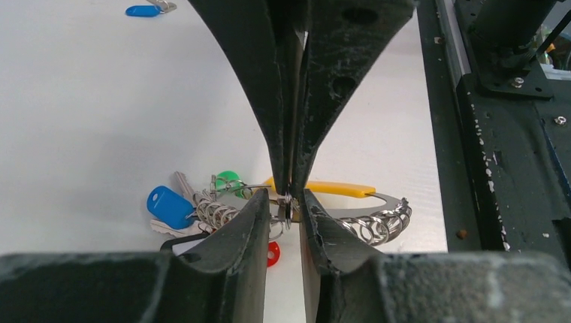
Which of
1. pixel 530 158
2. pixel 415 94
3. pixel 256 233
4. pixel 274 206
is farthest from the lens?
pixel 415 94

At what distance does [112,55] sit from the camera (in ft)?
1.22

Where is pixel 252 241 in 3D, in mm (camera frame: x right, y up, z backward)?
(-9, -21, -87)

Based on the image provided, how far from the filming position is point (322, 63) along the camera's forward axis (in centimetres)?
9.1

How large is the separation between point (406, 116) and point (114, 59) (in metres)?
0.33

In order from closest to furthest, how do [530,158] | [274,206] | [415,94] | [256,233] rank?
1. [256,233]
2. [274,206]
3. [530,158]
4. [415,94]

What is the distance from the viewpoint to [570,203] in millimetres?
250

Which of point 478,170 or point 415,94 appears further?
point 415,94

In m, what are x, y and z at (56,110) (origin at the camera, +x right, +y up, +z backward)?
(-0.224, 0.050, -0.315)

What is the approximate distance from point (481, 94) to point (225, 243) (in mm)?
334

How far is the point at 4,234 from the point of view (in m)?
0.23

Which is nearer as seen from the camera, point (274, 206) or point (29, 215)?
point (274, 206)

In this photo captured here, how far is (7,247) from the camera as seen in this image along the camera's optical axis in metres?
0.23

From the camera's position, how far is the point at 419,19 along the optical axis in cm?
43.8

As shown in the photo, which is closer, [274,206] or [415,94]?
[274,206]

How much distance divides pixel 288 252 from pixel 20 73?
1.150ft

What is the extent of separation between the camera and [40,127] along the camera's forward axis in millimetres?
301

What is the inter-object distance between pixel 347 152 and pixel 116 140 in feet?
0.68

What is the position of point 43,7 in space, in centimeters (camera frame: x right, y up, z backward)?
(-32.9, 20.9, -43.6)

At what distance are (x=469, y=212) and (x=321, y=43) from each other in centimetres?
23.8

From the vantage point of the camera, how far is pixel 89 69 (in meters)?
0.35

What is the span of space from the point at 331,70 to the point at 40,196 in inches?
10.59

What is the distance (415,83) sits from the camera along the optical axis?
1.126 ft
